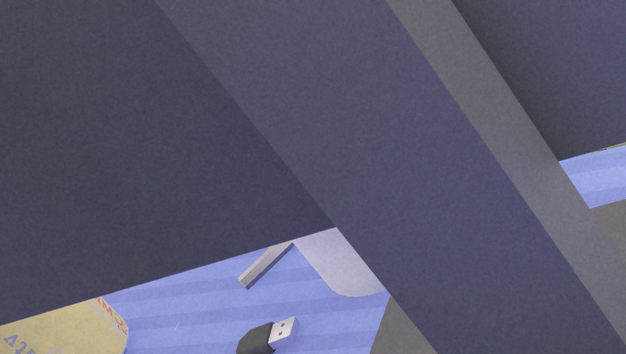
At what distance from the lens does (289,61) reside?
303 mm

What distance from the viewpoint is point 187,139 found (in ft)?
1.221

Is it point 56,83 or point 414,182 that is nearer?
point 414,182

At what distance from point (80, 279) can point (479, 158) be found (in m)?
0.187

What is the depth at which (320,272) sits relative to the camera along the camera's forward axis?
531mm

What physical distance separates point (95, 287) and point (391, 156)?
0.542 feet

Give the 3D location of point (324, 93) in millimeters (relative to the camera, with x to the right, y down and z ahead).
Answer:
(3, -21, 306)

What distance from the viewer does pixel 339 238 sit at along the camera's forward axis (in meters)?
0.504

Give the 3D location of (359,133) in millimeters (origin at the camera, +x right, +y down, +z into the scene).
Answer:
(12, -11, 312)

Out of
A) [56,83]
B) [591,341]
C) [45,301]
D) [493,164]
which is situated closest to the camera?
[493,164]

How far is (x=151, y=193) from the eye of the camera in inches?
15.52

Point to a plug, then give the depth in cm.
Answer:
[269,337], 53.2 cm

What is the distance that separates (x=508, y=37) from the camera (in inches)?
12.21

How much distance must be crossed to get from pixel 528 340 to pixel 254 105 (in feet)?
0.340

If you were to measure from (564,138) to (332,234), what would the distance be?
0.622 ft

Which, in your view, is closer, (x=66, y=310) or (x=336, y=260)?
(x=336, y=260)

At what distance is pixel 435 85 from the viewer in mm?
293

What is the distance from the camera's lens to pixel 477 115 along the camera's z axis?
0.989 ft
